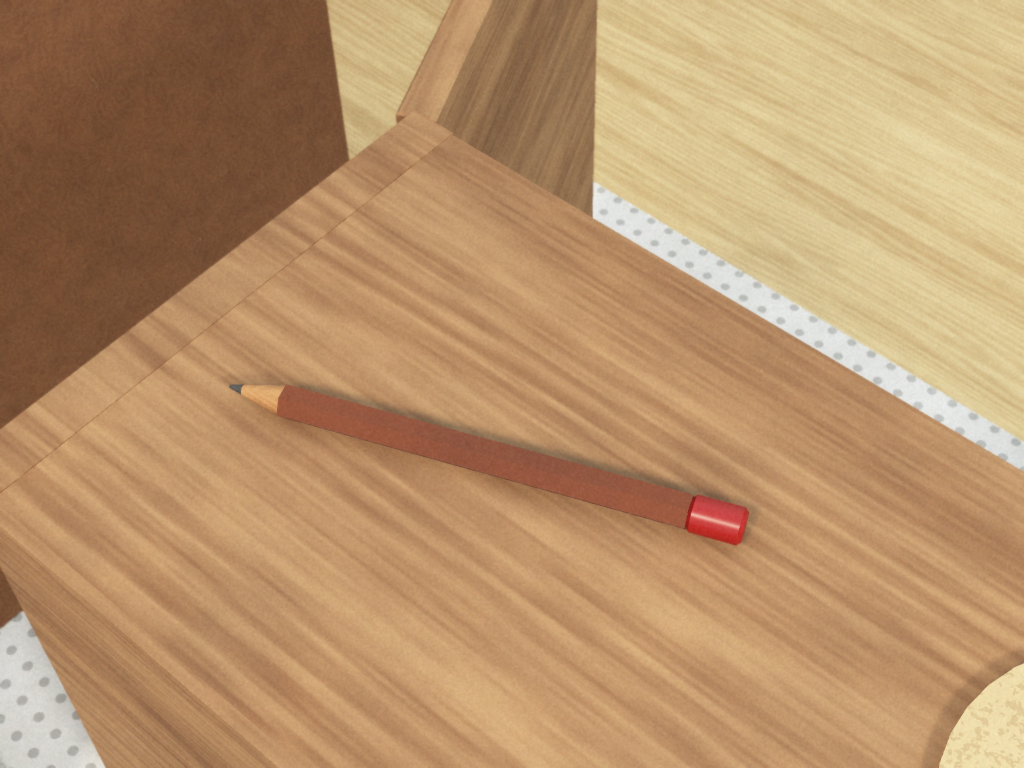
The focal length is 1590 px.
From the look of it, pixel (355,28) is 204.7 centimetres from the camera.
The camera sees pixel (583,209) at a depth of 82.6 centimetres.
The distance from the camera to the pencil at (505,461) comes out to 42.3 centimetres.
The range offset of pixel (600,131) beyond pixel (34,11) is 105.0 centimetres.
